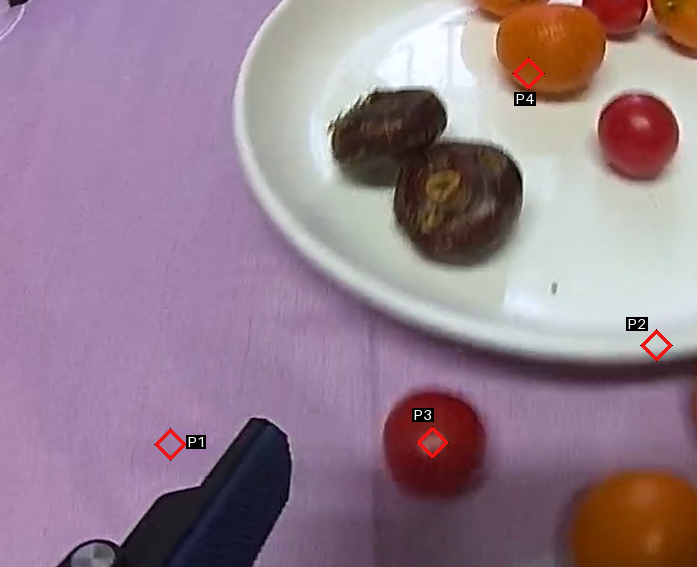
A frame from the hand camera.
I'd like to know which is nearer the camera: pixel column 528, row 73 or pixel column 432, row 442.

pixel column 432, row 442

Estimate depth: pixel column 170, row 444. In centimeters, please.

19.6 centimeters

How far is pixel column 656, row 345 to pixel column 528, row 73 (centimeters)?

13.1 centimeters

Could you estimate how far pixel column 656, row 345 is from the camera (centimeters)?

15.0 centimeters

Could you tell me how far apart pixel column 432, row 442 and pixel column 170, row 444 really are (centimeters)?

8.7 centimeters

